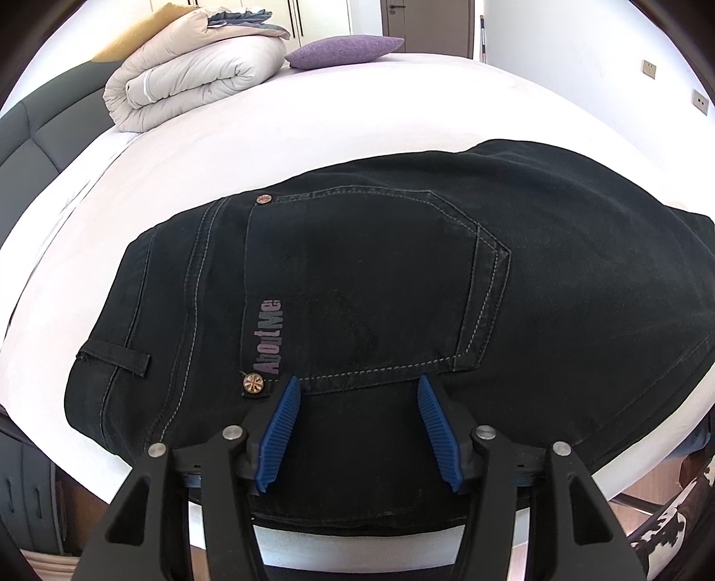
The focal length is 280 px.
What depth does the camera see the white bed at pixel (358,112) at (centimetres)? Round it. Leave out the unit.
33
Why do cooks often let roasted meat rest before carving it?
Resting helps the meat hold on to more of its juices when it is cut.
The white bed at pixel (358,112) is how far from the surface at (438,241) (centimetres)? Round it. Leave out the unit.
33
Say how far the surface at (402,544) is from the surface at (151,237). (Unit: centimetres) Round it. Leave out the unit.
24
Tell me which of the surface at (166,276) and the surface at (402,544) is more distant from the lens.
surface at (166,276)
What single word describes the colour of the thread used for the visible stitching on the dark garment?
White
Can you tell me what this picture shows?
A gripper with blue-padded fingers is reaching over a piece of clothing laid out on a bed, with bedding and a doorway in the background.
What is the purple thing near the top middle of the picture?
A pillow or cushion
